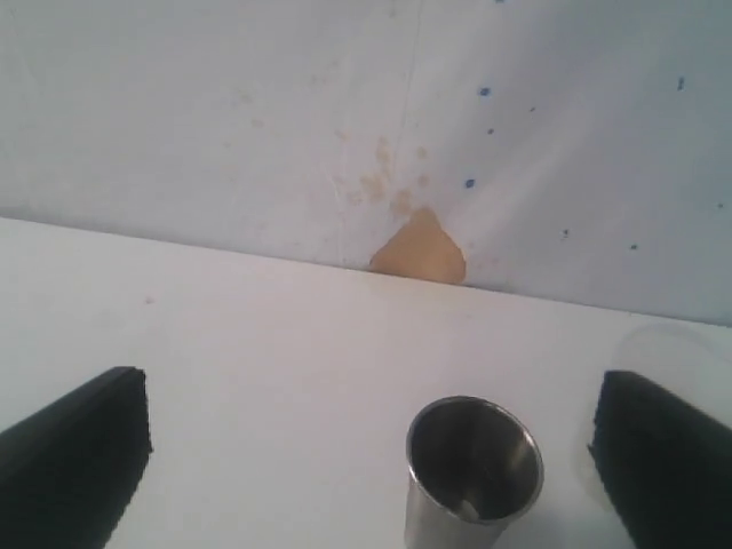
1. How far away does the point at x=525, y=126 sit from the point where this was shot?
54.0 centimeters
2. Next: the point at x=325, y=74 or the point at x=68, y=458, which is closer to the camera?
the point at x=68, y=458
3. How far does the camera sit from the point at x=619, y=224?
59.4 centimeters
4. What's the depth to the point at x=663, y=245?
60.1 centimeters
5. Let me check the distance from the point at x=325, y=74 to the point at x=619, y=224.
34.0 centimeters
